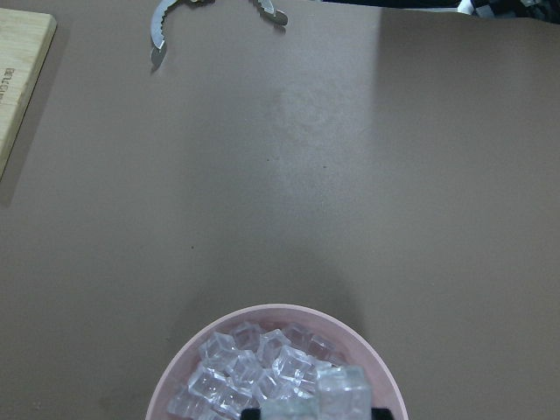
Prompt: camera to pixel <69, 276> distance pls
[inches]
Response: about 16.7 in

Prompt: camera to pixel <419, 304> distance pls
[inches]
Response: about 16.7 in

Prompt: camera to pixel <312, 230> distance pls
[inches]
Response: about 17.5 in

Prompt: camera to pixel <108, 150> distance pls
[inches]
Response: about 18.4 in

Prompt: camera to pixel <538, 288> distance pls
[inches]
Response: about 16.9 in

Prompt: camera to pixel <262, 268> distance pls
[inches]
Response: about 17.0 in

